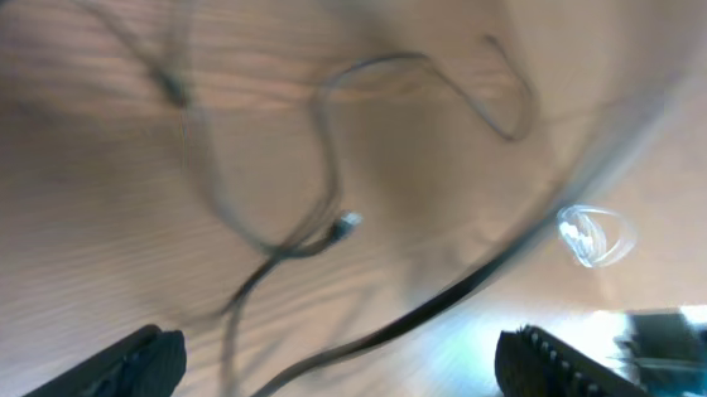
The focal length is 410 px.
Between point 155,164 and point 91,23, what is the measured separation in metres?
0.102

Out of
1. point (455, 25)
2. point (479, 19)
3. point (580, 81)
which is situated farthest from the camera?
point (580, 81)

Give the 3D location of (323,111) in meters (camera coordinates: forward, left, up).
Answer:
(0.402, 0.029, 0.085)

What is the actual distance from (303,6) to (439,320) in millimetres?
362

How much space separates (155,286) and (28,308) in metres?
0.066

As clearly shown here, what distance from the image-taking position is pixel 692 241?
0.728 metres

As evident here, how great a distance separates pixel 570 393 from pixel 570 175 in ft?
2.832

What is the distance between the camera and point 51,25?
250 mm

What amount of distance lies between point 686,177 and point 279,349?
765 mm

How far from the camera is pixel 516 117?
749 millimetres

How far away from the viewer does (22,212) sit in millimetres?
217

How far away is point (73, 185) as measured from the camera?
23.7 centimetres

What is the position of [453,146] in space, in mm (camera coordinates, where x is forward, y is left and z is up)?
(564, -136, 70)

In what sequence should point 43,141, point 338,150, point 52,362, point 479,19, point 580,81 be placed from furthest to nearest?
point 580,81 > point 479,19 > point 338,150 > point 43,141 > point 52,362

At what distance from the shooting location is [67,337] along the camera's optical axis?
218 millimetres

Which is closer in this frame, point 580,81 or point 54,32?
point 54,32

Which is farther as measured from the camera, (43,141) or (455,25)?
(455,25)

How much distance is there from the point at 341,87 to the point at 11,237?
1.009 ft

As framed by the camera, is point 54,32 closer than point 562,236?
Yes

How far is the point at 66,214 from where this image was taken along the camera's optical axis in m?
0.231

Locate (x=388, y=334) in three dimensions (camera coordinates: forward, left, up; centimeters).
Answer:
(39.1, -3.3, -13.0)

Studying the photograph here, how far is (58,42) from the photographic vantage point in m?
0.251

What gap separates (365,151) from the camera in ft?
1.413
